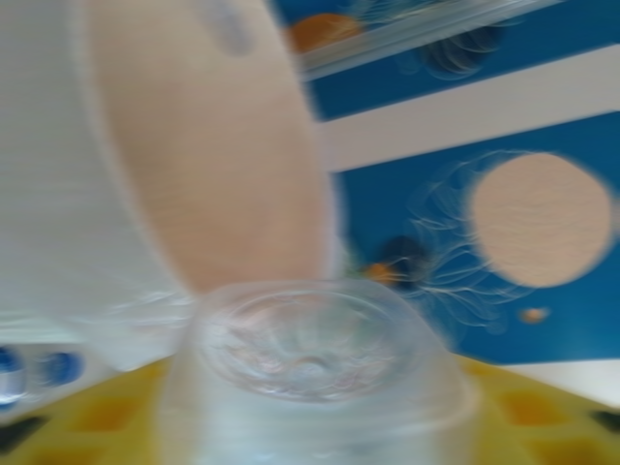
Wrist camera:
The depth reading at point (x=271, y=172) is 356 mm.
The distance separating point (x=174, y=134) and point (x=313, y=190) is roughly 144 mm.
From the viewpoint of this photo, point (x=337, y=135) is 793 mm away.
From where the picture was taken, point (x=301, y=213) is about 344 mm away.
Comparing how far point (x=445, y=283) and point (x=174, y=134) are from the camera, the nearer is point (x=174, y=134).
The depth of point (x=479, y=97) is 705 mm.
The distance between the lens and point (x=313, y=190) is 347 mm.
